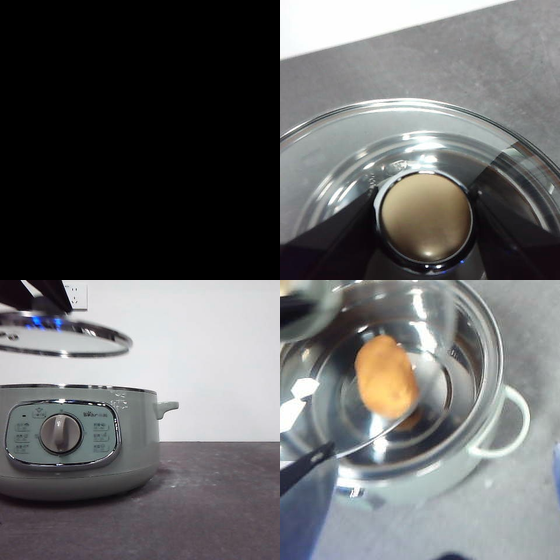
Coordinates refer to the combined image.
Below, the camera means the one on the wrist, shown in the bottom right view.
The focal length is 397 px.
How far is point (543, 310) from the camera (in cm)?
54.7
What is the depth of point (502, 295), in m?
0.561
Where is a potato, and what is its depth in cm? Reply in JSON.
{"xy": [385, 377], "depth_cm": 40.5}
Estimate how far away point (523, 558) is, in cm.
42.6
